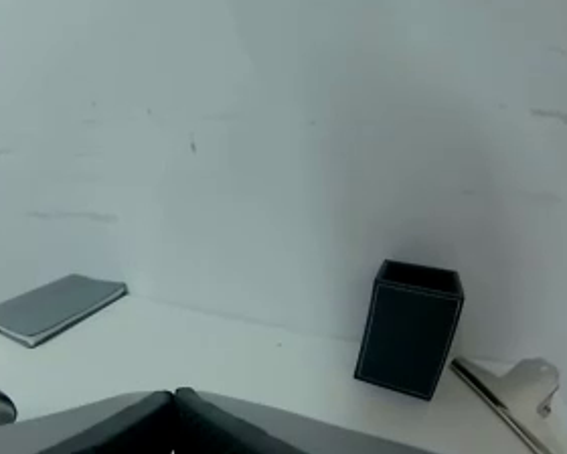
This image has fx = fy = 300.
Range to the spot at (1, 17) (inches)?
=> It's roughly 18.3in from the lens.
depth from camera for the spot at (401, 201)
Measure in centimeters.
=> About 38.4cm.
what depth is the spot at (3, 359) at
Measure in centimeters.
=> Its depth is about 25.1cm.
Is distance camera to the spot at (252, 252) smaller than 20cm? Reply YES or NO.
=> NO
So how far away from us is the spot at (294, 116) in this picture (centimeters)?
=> I'd estimate 39.2cm.
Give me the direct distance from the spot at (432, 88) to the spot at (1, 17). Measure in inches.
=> I'd say 36.9in.
